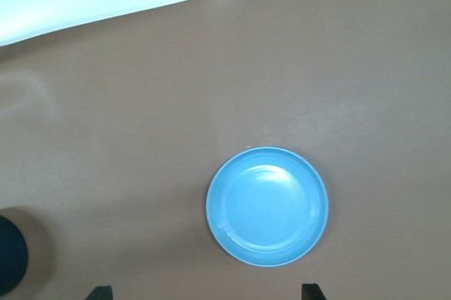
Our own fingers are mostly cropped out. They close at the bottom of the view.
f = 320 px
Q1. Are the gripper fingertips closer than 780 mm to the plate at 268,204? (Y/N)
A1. Y.

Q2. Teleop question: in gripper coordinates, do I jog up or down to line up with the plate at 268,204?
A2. Down.

